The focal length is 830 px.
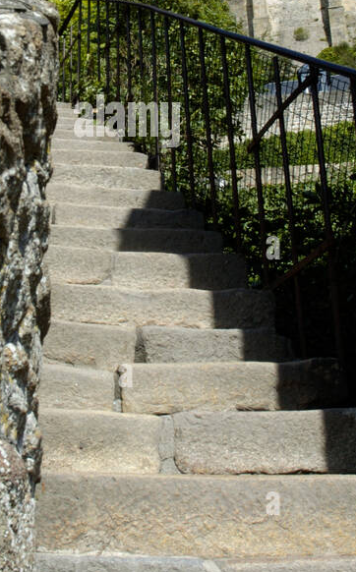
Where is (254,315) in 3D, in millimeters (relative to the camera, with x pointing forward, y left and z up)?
(3632, -324, -120)

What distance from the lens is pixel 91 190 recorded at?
4571mm

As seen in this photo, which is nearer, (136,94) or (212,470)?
(212,470)

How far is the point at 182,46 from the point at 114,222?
1.22 meters

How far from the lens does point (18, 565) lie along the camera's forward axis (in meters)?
1.90

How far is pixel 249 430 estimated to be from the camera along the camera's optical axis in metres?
2.80

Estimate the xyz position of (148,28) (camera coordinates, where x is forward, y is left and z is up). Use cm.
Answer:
(814, 30, 261)

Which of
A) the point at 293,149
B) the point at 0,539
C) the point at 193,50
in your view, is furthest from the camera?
the point at 193,50

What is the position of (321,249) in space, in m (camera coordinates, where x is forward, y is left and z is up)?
(3.30, -0.56, 0.15)

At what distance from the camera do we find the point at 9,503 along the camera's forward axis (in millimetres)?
1846

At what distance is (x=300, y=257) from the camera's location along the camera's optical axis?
163 inches

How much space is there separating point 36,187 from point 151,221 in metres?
1.95

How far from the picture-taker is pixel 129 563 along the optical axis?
222 cm

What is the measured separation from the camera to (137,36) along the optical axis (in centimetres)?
746

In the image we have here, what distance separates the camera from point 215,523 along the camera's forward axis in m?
2.49

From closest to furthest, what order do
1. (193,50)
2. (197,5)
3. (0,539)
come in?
(0,539)
(193,50)
(197,5)

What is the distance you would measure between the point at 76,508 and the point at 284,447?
0.75m

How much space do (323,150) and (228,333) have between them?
857 mm

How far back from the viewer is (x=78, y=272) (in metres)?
3.71

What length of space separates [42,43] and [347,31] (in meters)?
43.6

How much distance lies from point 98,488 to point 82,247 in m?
1.66

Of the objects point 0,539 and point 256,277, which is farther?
point 256,277

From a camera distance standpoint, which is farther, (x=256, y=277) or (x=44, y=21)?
(x=256, y=277)
